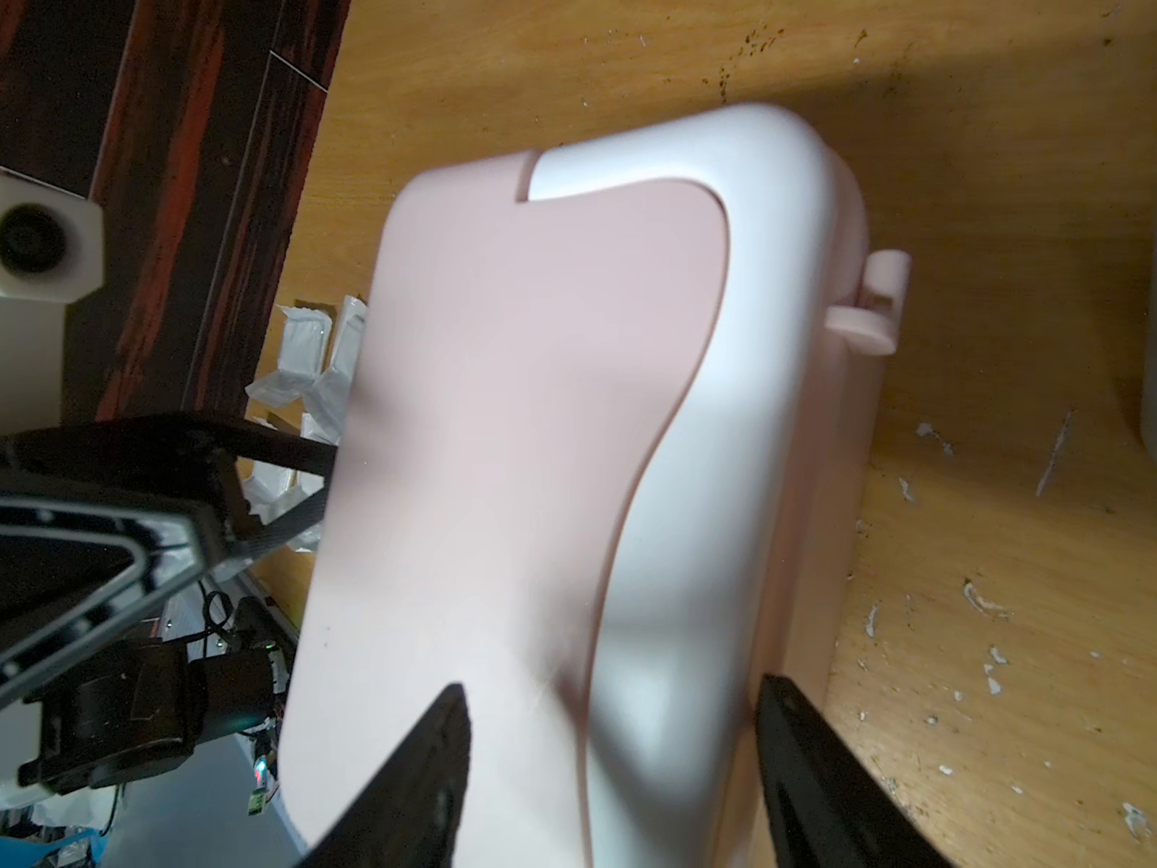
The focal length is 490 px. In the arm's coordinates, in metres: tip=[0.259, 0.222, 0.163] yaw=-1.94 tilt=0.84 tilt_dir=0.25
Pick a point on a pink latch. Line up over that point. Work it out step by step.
Pink latch: at (868, 320)
Going straight down, the gripper lands at: (607, 707)
Error right in the picture ≈ 0.049 m
Error up in the picture ≈ 0.069 m
Picture right, in the arm's axes = (cos(yaw), sin(yaw)) = (cos(-1.94), sin(-1.94)) = (-0.361, -0.933)
Picture up, in the arm's axes = (-sin(yaw), cos(yaw)) = (0.933, -0.361)
Move = error right · picture right + error up · picture up = 0.049 · (-0.361, -0.933) + 0.069 · (0.933, -0.361) = (0.047, -0.071) m
New position = tip + move = (0.259, 0.222) + (0.047, -0.071) = (0.306, 0.151) m
Length of the move = √(0.047² + (-0.071)²) = 0.085 m
Lined up before the move (within 0.02 m)? 0.085 ≥ 0.02, so no
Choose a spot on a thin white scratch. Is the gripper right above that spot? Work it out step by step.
Thin white scratch: at (1061, 438)
Going straight down, the gripper lands at: (607, 707)
Error right in the picture ≈ 0.100 m
Error up in the picture ≈ 0.065 m
Picture right, in the arm's axes = (cos(yaw), sin(yaw)) = (cos(-1.94), sin(-1.94)) = (-0.361, -0.933)
Picture up, in the arm's axes = (-sin(yaw), cos(yaw)) = (0.933, -0.361)
Move = error right · picture right + error up · picture up = 0.100 · (-0.361, -0.933) + 0.065 · (0.933, -0.361) = (0.025, -0.117) m
New position = tip + move = (0.259, 0.222) + (0.025, -0.117) = (0.284, 0.105) m
Length of the move = √(0.025² + (-0.117)²) = 0.120 m
Lined up (within 0.02 m)? 0.120 ≥ 0.02, so no
